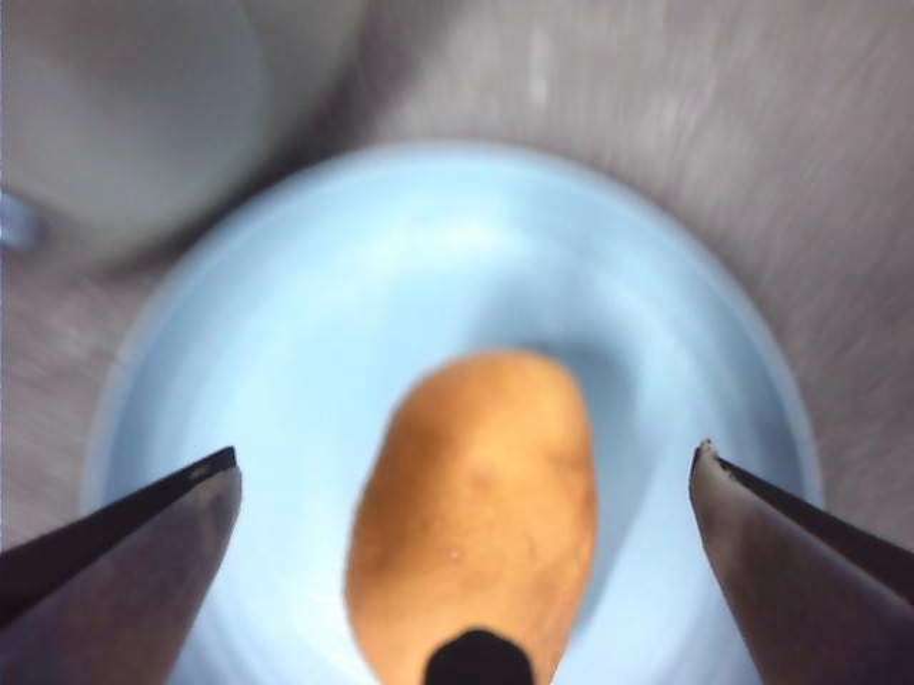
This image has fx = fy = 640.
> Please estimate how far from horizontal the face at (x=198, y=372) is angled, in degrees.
34
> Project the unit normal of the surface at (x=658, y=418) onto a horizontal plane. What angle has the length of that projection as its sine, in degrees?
4
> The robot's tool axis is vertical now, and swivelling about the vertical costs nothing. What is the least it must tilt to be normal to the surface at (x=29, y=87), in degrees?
69
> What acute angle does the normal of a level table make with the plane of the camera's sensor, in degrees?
77
